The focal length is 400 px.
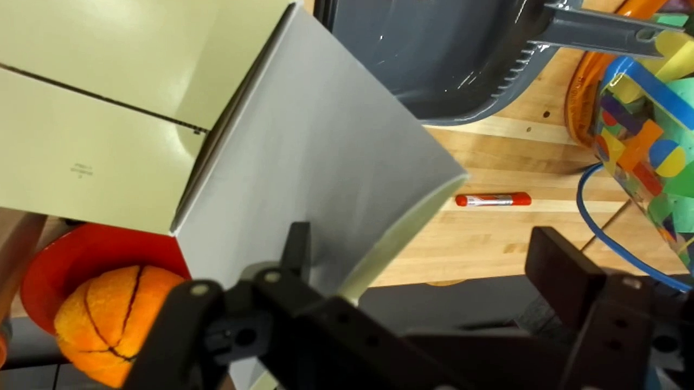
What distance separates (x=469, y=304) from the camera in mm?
2945

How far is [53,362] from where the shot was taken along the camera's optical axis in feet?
6.530

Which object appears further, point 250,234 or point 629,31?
point 629,31

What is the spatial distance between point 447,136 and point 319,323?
16.62 inches

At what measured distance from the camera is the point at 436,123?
383 millimetres

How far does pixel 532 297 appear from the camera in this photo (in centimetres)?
321.5

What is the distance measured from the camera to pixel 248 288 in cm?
11.3

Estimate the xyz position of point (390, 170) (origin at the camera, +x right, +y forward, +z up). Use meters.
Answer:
(0.015, 0.136, 0.009)

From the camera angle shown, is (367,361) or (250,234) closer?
(367,361)

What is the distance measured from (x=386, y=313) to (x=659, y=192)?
2360 millimetres

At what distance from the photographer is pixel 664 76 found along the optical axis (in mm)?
397

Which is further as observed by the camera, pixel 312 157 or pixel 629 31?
pixel 629 31

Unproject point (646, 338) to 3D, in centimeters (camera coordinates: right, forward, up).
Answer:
(6.4, 8.6, -3.1)

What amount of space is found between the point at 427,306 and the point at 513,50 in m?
2.585

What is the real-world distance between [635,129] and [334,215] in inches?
16.47

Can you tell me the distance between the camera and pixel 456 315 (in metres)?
2.981

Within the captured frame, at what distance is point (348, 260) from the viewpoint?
14.2 centimetres

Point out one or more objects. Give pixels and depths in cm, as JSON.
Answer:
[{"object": "red marker", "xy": [493, 199], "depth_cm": 57.8}]
